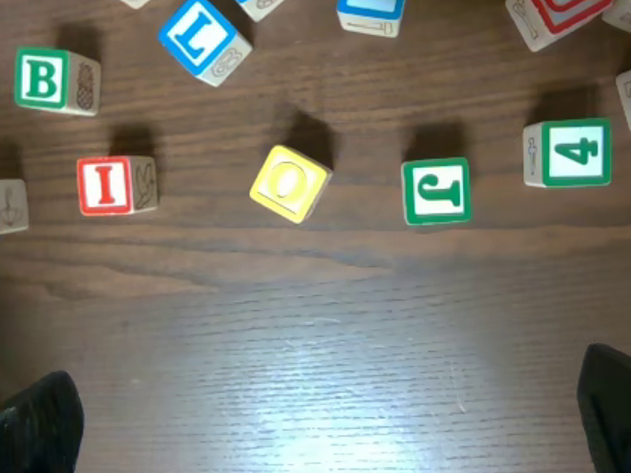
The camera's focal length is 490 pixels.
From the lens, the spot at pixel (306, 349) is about 281 mm away.
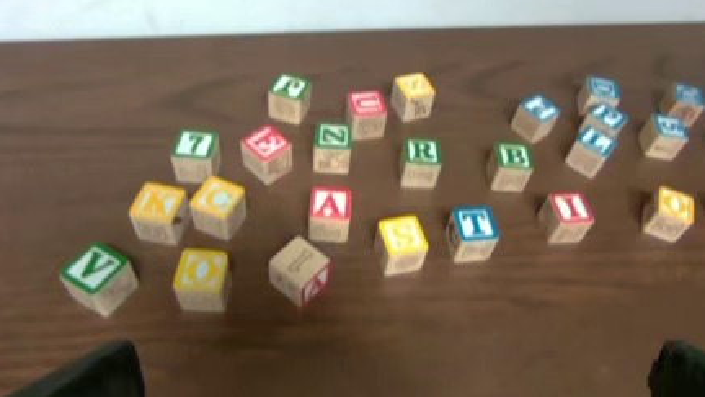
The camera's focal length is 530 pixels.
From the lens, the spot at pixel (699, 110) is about 510 mm away.
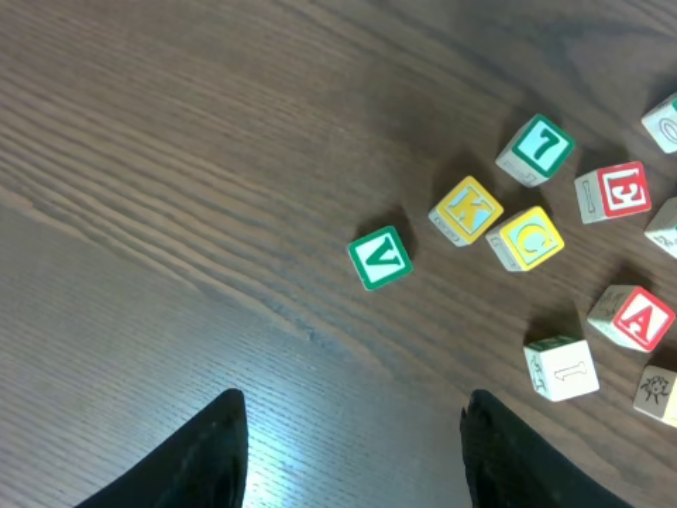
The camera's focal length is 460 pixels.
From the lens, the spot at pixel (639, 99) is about 301 mm away.
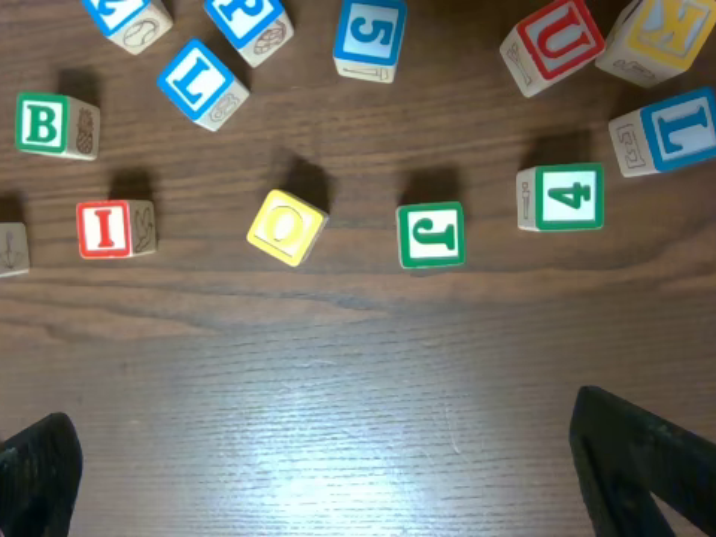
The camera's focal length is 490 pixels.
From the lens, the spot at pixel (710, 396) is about 270 mm away.
